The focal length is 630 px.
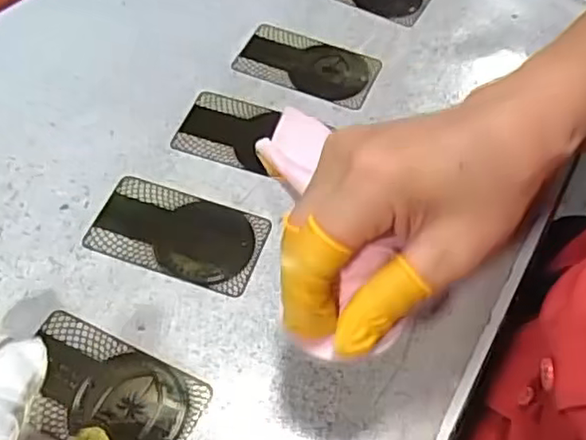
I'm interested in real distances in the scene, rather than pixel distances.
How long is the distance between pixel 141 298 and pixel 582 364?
0.194 m

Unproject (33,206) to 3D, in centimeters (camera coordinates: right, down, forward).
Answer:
(-13.6, -0.7, 32.9)

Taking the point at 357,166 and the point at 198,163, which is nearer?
the point at 357,166

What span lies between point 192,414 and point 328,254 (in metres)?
0.111

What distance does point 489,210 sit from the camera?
21.4 centimetres

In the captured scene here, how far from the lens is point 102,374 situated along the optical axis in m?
0.279

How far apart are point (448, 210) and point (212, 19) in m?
0.275

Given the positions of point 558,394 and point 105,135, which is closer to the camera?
point 558,394

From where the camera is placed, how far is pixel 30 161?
0.346 m

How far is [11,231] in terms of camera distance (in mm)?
319

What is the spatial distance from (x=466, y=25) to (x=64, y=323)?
0.322m

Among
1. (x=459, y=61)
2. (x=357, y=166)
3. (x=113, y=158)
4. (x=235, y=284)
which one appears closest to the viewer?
(x=357, y=166)

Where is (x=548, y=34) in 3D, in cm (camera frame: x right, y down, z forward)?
(17.2, -12.5, 42.2)

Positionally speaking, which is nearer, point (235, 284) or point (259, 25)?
point (235, 284)

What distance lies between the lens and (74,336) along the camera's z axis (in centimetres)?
28.9

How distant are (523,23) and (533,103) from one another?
227 millimetres

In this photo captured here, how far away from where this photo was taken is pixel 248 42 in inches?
16.25

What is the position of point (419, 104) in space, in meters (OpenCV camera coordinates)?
(0.078, -0.071, 0.386)

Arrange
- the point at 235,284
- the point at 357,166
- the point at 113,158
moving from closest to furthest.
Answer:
1. the point at 357,166
2. the point at 235,284
3. the point at 113,158

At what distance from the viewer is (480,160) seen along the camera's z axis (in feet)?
0.702

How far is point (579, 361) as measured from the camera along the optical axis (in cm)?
20.9

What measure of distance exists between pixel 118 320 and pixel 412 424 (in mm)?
142

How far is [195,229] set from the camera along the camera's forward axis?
1.062 feet
